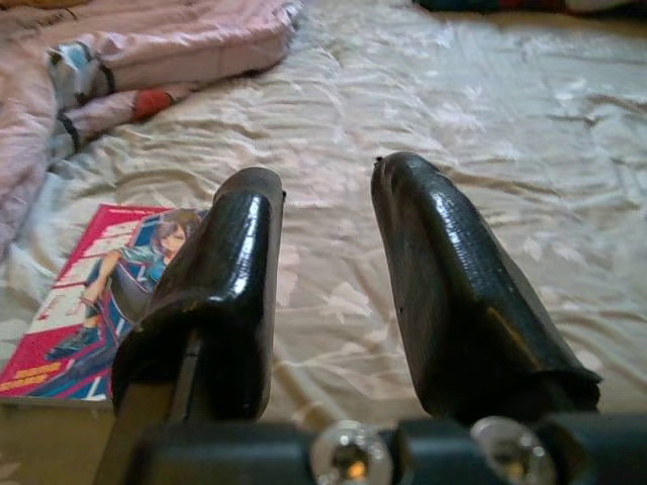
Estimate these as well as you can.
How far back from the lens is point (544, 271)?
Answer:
That's 42.7 centimeters.
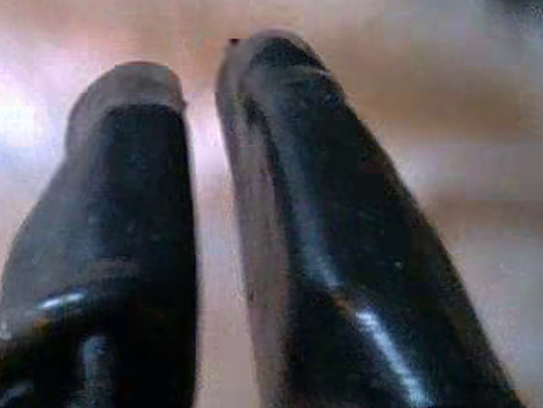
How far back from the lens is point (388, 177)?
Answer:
That's 6.7 centimeters.
